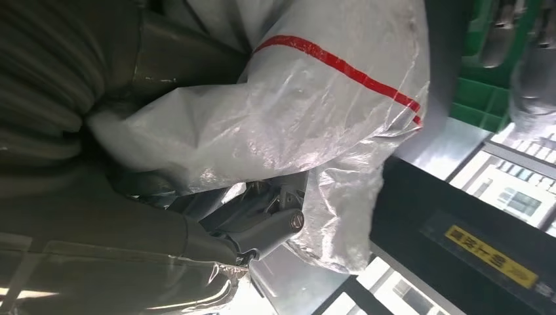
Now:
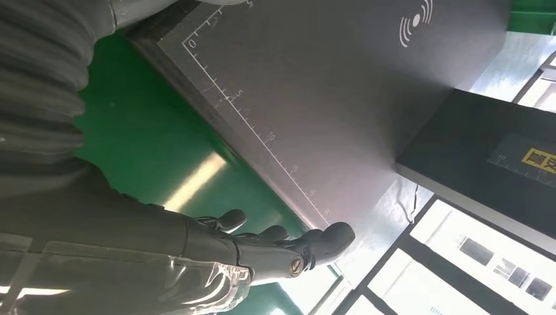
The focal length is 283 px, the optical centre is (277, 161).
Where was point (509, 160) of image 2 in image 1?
[436, 233]
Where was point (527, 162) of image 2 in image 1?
[449, 237]
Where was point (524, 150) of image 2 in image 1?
[448, 226]
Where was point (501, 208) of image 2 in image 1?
[425, 276]
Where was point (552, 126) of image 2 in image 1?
[471, 209]
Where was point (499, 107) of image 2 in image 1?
[433, 185]
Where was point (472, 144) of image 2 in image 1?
[408, 213]
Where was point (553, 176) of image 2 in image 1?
[467, 253]
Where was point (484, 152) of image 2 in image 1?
[417, 222]
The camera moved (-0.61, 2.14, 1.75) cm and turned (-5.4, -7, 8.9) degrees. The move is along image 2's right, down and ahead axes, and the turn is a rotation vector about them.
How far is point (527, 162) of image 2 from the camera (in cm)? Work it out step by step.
Match in image 1: (449, 237)
Lens distortion: small
Corrected for the turn = (449, 237) rotated by (5.4, 7, -8.9) degrees = (505, 183)
Shift in x = 505 - 527 = -22 px
Pixels from centre = 505 - 277 = 228 px
Depth = (focal length * move right - pixels from centre * move ahead) / shift = (283 * (-0.61) - 228 * 1.75) / (-22) = (-172.63 - 399) / (-22) = -571.63 / (-22) = 26.0 cm
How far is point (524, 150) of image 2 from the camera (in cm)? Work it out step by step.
Match in image 1: (448, 226)
Lens distortion: small
Corrected for the turn = (448, 226) rotated by (5.4, 7, -8.9) degrees = (503, 171)
Shift in x = 503 - 524 = -21 px
Pixels from centre = 503 - 277 = 226 px
Depth = (focal length * move right - pixels from centre * move ahead) / shift = (283 * (-0.61) - 226 * 1.75) / (-21) = (-172.63 - 395.5) / (-21) = -568.13 / (-21) = 27.1 cm
